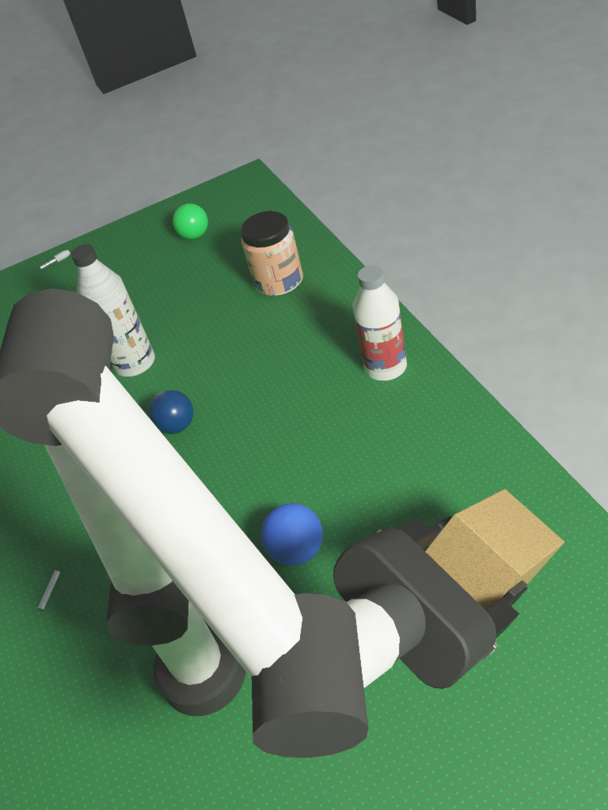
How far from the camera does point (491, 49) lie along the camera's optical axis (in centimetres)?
296.0

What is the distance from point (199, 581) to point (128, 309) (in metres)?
0.69

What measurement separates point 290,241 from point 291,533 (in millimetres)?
479

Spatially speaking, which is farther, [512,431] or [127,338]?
[127,338]

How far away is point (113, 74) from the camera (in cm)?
326.9

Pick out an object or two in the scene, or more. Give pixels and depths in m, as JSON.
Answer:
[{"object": "jar", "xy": [271, 253], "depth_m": 1.169}]

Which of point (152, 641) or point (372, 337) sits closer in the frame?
point (152, 641)

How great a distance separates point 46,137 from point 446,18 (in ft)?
5.20

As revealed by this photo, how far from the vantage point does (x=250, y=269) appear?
1213 millimetres

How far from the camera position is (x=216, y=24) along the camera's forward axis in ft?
11.67

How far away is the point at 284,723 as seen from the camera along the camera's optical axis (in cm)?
46.4

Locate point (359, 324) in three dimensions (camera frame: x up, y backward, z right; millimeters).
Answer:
(98, -1022, 67)

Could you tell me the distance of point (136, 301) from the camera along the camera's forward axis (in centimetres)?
128.7

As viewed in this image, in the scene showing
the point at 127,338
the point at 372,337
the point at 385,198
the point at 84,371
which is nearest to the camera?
the point at 84,371

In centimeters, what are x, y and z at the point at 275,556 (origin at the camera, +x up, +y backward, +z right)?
(-16.0, -88.3, -3.0)

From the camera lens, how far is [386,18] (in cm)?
328.5

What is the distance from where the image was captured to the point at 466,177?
2.47m

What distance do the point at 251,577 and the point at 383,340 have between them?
0.58 metres
